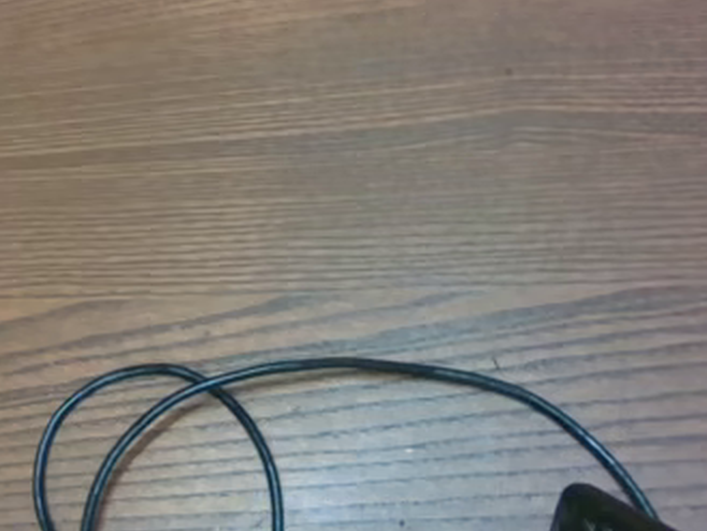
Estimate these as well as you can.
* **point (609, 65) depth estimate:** 40 cm
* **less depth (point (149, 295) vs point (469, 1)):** point (149, 295)
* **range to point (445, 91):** 39 cm
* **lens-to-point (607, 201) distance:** 37 cm
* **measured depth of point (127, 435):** 30 cm
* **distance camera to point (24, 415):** 31 cm
